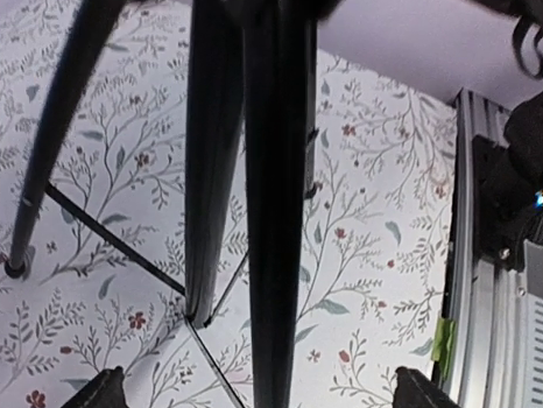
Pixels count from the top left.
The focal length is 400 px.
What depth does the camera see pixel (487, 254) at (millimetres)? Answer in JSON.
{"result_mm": 381}
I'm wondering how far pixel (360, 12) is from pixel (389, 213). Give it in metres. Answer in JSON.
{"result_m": 0.321}
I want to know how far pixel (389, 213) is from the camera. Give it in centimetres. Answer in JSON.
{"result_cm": 39.7}
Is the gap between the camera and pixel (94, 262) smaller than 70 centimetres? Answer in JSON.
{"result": true}
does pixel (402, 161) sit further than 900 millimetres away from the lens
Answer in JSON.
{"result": false}
